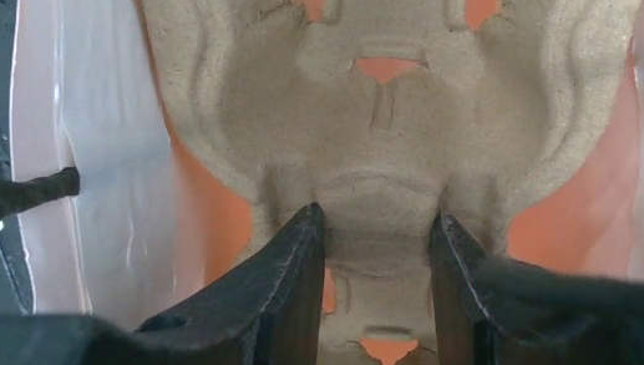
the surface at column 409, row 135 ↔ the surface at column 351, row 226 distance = 3 cm
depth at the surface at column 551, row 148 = 12 cm
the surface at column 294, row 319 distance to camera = 10 cm
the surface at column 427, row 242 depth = 14 cm
